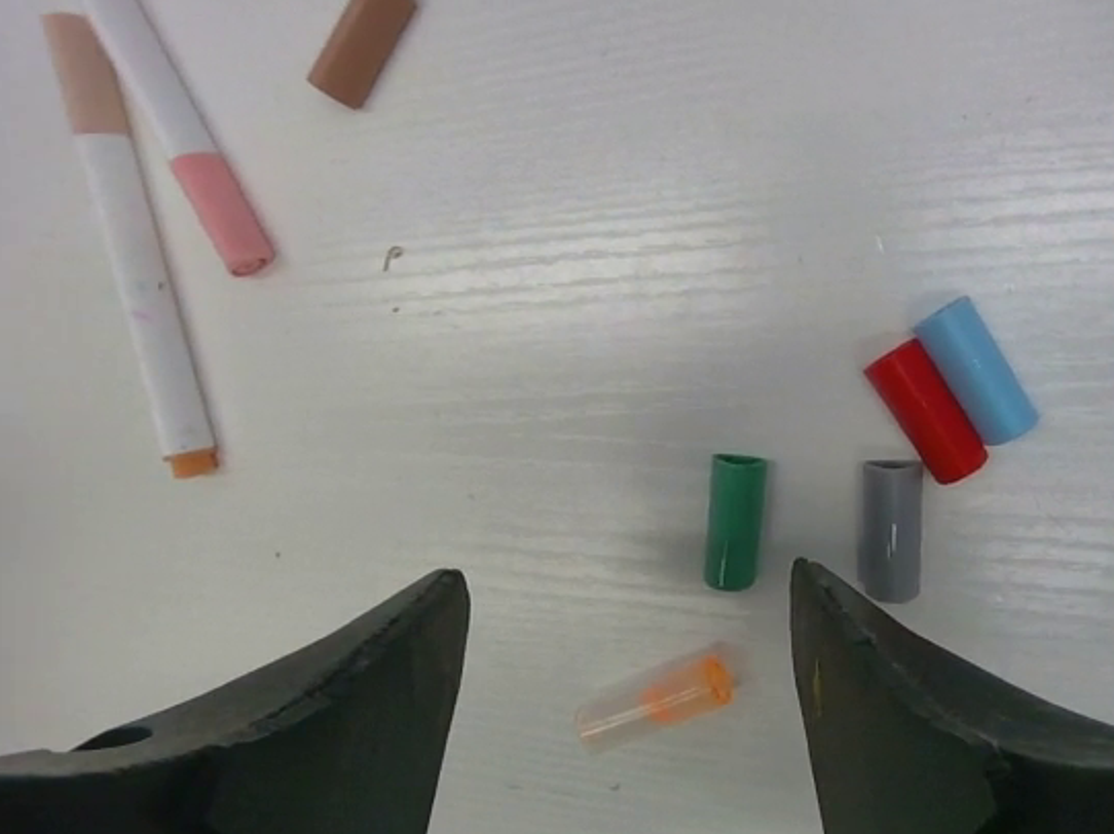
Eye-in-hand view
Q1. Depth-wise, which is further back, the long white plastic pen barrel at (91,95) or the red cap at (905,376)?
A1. The long white plastic pen barrel, by depth.

